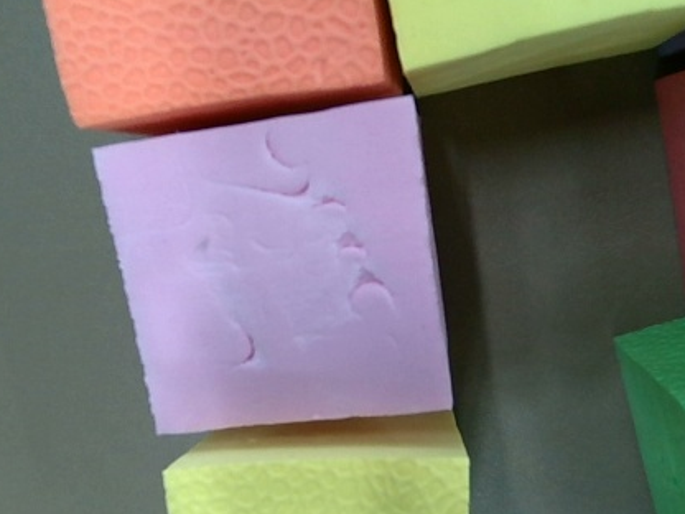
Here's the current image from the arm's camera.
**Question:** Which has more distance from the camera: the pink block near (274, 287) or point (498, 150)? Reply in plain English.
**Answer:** Probably point (498, 150).

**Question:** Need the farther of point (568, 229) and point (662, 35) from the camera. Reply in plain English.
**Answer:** Point (568, 229) is farther.

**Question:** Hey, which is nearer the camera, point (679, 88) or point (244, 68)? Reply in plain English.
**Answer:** Point (244, 68) is closer to the camera.

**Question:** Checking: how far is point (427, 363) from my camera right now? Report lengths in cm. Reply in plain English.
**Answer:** That's 12.3cm.

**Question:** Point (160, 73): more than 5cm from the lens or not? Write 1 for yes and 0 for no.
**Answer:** 1

